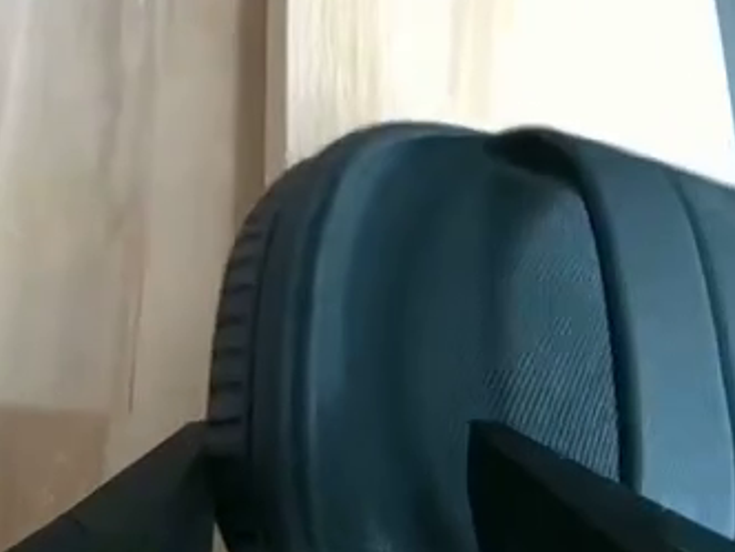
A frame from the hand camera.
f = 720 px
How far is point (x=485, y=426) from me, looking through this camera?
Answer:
About 4.0 in
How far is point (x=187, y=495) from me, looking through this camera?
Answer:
About 3.2 in
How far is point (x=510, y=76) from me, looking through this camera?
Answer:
About 9.3 in
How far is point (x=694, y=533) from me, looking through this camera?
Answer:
About 2.8 in
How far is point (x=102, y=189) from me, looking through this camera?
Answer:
About 7.8 in
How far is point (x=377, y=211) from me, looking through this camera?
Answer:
About 4.4 in
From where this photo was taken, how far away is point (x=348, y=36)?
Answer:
About 8.0 in
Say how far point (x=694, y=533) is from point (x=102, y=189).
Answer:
About 6.8 in
